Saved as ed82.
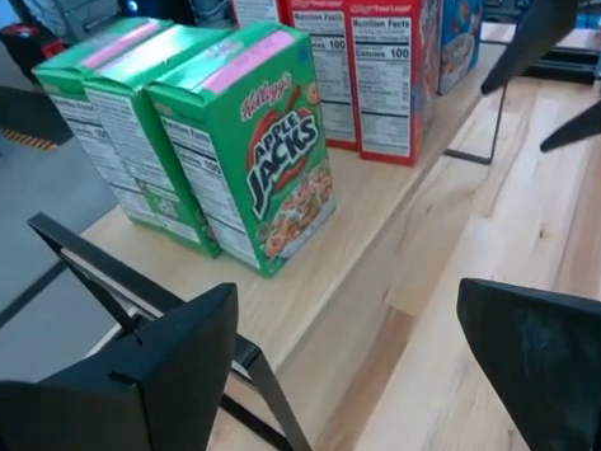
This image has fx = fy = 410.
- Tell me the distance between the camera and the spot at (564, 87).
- about 62.5 cm
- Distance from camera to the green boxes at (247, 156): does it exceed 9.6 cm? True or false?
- true
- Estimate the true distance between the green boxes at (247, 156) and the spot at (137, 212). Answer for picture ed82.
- about 13.3 cm
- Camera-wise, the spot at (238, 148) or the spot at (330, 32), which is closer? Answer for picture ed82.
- the spot at (238, 148)
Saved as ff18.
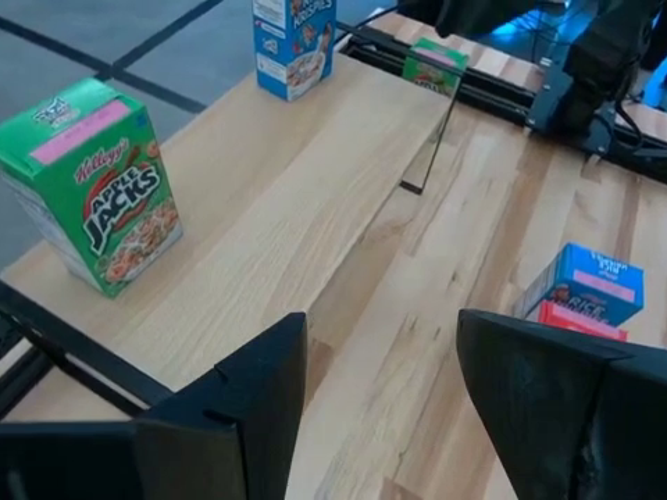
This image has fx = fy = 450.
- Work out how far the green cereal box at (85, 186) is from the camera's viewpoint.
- about 24.1 cm
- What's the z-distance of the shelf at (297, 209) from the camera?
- about 37.4 cm
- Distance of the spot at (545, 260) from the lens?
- about 56.5 cm
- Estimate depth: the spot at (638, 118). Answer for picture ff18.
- about 77.2 cm
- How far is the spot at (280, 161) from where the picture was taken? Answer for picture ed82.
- about 22.4 cm
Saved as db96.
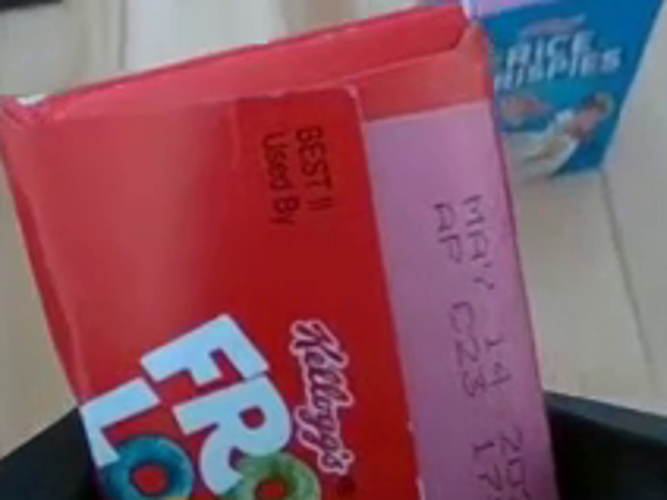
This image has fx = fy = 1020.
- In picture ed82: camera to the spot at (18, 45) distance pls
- about 285.5 cm
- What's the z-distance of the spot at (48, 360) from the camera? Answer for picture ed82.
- about 136.3 cm
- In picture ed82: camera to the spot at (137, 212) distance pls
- about 29.8 cm
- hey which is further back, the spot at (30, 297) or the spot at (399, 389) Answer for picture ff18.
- the spot at (399, 389)
